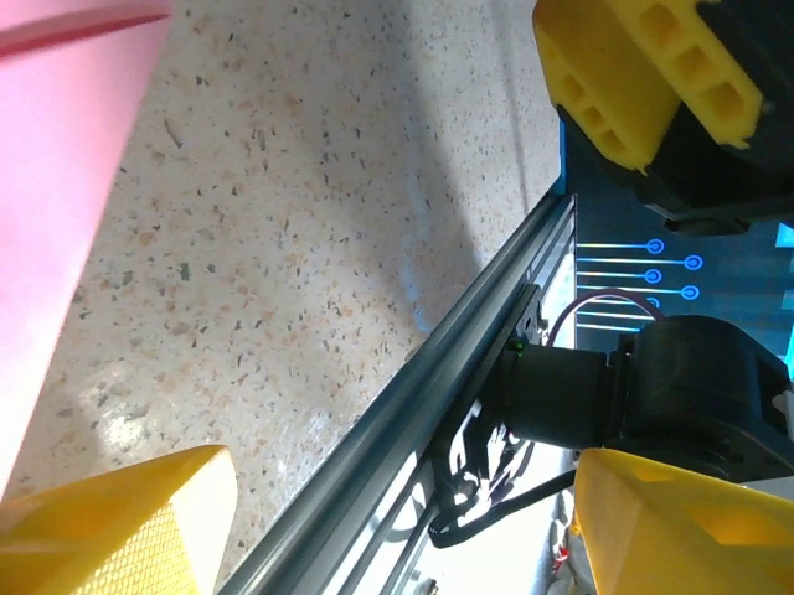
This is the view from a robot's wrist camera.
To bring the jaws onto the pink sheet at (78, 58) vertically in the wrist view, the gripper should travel 72 millimetres up.
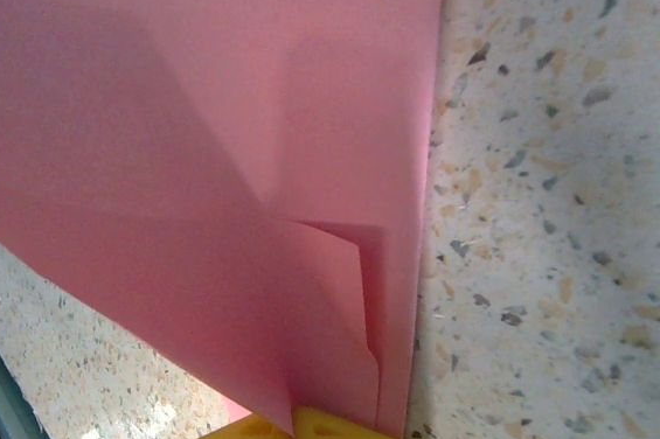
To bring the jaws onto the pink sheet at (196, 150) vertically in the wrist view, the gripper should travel 53 millimetres up.
